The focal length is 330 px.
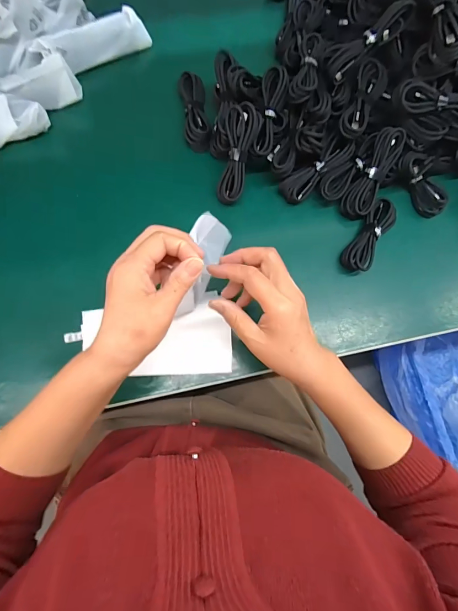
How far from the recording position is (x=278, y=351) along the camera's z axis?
30.3 centimetres

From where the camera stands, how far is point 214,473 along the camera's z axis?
249mm

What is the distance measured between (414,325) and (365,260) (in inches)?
4.04

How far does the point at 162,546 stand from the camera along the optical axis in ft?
0.646

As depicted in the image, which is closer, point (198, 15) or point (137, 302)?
point (137, 302)

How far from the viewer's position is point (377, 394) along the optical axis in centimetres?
115.6

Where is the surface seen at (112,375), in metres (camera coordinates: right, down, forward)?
(-0.090, 0.055, 0.258)

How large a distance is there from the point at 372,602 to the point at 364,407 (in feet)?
0.554

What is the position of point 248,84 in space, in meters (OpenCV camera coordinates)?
(0.024, -0.273, 0.410)

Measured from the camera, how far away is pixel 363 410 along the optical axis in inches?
12.60

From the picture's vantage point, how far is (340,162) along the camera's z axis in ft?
1.388

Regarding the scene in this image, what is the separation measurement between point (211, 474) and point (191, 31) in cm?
58.9

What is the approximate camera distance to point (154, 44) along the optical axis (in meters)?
0.482

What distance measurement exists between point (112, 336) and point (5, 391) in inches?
8.86

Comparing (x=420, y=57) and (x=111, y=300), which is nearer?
(x=111, y=300)

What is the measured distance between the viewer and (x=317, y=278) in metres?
0.426

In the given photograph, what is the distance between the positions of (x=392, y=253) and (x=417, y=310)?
0.267 feet

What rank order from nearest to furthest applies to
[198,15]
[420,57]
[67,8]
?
[420,57], [67,8], [198,15]

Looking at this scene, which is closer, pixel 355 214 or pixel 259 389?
pixel 355 214

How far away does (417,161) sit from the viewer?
1.347 ft

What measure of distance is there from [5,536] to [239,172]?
16.31 inches

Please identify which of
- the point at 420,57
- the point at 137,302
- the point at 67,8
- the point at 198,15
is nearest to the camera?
the point at 137,302

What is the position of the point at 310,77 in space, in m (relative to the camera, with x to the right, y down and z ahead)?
(0.099, -0.278, 0.404)
